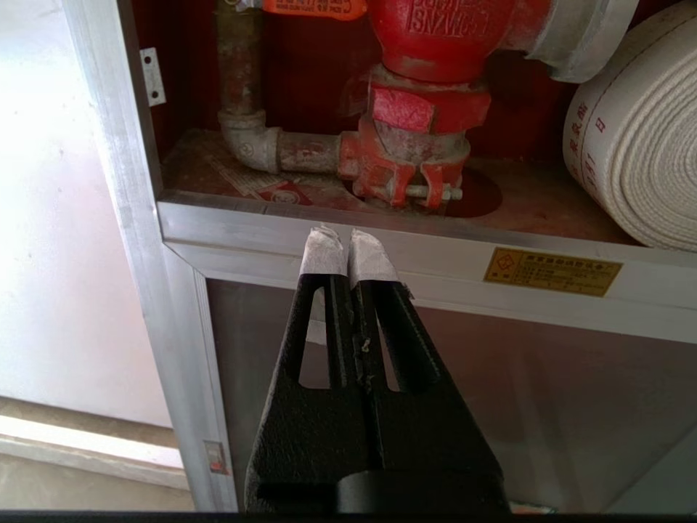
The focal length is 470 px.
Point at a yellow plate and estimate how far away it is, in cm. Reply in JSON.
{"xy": [552, 270], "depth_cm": 35.2}
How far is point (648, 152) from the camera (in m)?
0.32
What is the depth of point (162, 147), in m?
0.39
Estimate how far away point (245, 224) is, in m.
0.38
